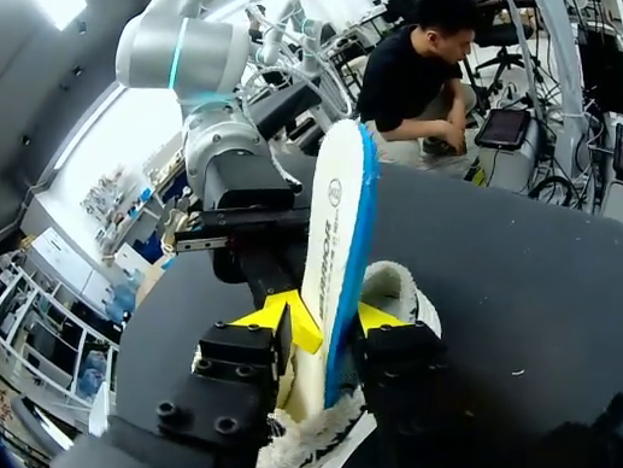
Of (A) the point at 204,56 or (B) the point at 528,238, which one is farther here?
(A) the point at 204,56

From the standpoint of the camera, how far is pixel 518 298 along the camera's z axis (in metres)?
0.12

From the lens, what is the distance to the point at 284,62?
5.330 ft

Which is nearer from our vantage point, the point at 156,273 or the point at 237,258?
the point at 237,258

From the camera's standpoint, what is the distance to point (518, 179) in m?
0.71

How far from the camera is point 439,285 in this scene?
17.1cm

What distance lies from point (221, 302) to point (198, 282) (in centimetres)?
10.8

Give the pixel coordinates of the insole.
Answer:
[341, 217]

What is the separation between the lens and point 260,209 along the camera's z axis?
192 millimetres

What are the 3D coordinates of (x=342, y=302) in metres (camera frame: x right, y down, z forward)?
(0.013, 0.028, 0.103)

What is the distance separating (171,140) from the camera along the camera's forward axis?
364.5cm

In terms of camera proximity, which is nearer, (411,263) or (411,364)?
(411,364)

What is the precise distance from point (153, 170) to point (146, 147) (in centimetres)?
45.8

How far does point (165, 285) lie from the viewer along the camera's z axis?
51.4 centimetres

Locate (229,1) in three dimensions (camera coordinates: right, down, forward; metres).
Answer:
(-1.508, -3.962, 2.861)

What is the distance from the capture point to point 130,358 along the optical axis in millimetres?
406

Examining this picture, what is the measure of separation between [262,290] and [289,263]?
3.2cm

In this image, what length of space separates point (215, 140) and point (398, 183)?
0.20 metres
